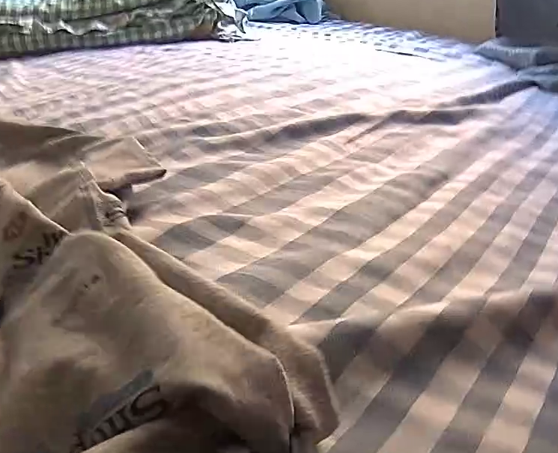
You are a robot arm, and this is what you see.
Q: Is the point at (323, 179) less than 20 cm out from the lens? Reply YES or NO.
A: NO.
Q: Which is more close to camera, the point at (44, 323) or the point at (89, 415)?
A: The point at (89, 415).
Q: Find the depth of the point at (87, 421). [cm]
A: 15 cm.
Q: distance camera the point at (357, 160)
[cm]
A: 45 cm.
